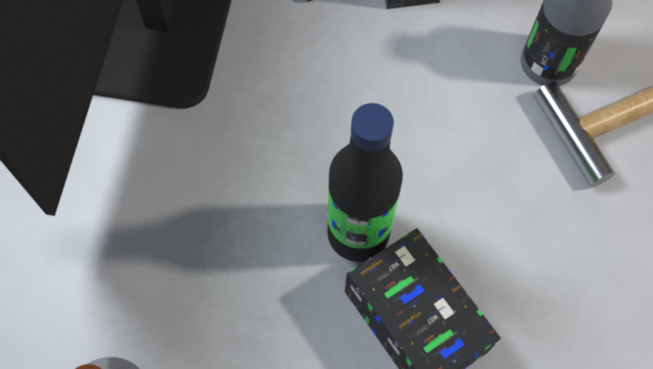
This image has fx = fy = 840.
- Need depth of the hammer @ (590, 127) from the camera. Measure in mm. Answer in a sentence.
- The distance from the camera to the hammer @ (590, 127) is 824 millimetres.
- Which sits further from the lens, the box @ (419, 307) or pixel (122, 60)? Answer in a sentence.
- Between the box @ (419, 307) and pixel (122, 60), the one that lies farther from the camera is pixel (122, 60).
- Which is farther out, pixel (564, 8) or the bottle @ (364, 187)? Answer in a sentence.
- Of pixel (564, 8) and the bottle @ (364, 187), the one sitting further away is pixel (564, 8).
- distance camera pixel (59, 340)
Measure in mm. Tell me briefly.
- The camera's distance to pixel (59, 340) comes out to 762 millimetres.
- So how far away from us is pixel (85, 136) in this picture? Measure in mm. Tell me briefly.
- In camera coordinates, pixel (85, 136) has a depth of 843 millimetres.
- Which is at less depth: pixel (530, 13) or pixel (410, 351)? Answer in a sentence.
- Looking at pixel (530, 13) and pixel (410, 351), what sits nearer the lens is pixel (410, 351).
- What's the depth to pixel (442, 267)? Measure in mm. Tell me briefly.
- The camera's distance to pixel (442, 267) comes out to 729 millimetres.
